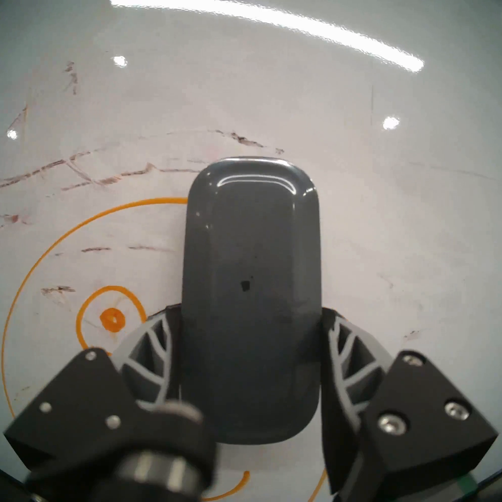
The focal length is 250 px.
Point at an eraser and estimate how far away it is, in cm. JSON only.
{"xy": [252, 280], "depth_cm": 10.2}
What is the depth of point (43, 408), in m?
0.048
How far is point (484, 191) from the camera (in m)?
0.143
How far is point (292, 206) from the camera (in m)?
0.107
